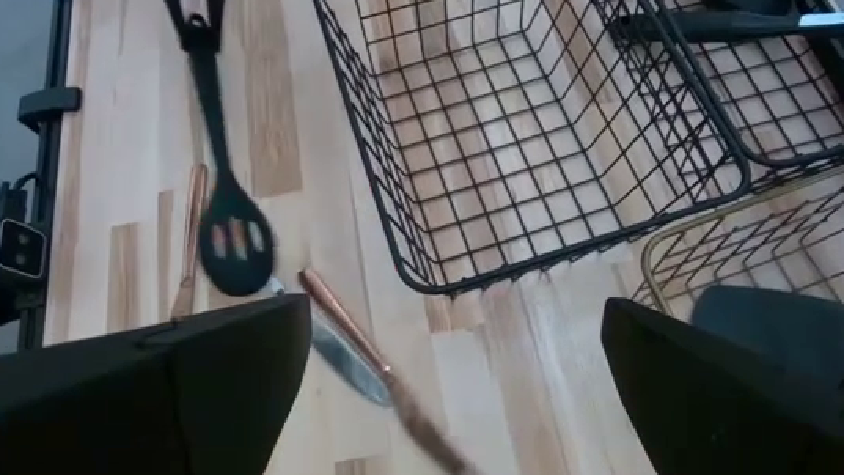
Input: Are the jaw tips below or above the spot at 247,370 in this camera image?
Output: Above.
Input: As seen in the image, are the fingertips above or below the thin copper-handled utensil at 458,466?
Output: Above.
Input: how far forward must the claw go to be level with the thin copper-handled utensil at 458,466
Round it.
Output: 19 cm.
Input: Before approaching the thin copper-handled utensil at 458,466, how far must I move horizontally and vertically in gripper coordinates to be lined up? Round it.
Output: Right: 2 cm, down: 23 cm.
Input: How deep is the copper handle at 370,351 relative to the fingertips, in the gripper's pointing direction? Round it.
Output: 25 cm.
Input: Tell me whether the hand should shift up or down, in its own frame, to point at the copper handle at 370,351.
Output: Down.
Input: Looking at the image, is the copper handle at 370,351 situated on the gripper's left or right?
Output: Left.
